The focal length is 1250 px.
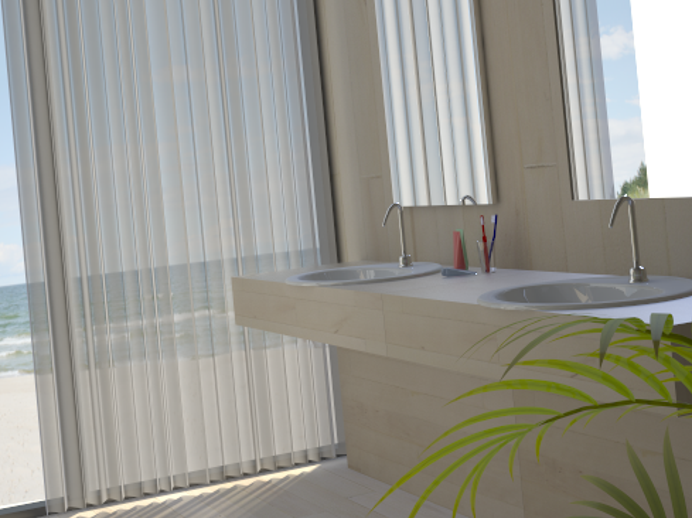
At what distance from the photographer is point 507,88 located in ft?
12.4

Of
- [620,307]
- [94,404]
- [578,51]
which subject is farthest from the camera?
[94,404]

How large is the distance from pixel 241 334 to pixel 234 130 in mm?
765

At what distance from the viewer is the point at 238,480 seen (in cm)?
480

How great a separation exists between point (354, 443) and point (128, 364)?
901mm

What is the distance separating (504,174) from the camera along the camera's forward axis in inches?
152

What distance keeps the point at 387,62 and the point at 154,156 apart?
2.99 ft

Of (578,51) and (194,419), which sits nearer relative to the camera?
(578,51)

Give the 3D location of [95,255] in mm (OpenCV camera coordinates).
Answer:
(-892, -14, 4463)

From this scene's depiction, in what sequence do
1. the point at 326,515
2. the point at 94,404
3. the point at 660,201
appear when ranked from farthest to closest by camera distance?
the point at 94,404 → the point at 326,515 → the point at 660,201

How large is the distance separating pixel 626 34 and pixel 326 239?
6.12 feet

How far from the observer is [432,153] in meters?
4.19

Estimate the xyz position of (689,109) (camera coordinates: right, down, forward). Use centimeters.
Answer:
(85, -37, 308)

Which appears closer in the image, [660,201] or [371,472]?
[660,201]

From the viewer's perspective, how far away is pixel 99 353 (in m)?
4.52

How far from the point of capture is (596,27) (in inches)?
132

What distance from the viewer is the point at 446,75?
4.05 metres

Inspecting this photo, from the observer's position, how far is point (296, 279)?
410 cm

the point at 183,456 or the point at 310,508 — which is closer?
the point at 310,508

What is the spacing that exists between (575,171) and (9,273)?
11.7 metres

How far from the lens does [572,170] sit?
3.54m

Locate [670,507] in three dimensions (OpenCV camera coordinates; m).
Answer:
(0.79, 0.60, 3.13)

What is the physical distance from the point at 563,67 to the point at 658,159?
1.51 feet
